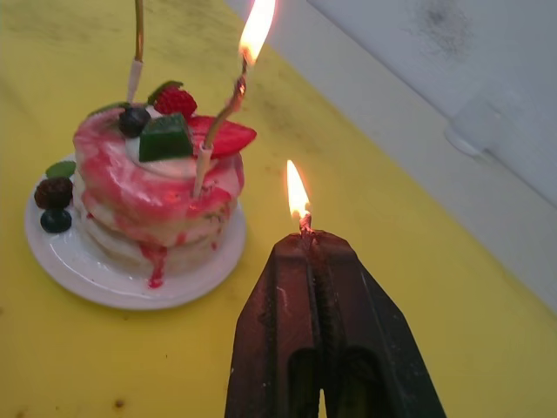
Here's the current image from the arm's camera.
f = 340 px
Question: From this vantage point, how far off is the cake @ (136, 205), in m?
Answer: 0.146 m

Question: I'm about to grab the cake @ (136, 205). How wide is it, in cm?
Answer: 8.5 cm

